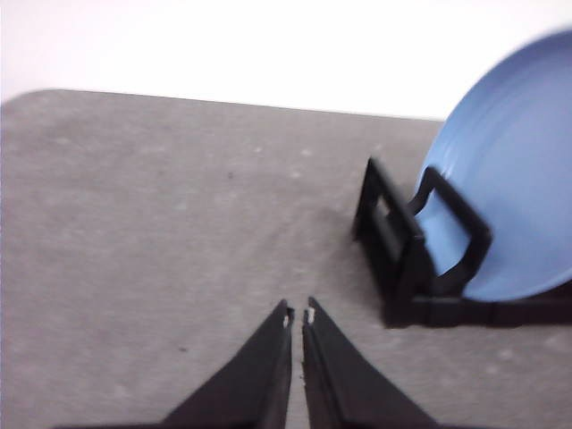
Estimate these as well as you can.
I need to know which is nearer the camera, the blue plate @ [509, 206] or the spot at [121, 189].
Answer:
blue plate @ [509, 206]
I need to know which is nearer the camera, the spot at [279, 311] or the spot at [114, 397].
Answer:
spot at [279, 311]
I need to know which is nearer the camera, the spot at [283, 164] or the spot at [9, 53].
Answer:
spot at [283, 164]
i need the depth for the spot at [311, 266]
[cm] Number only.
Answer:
33.9
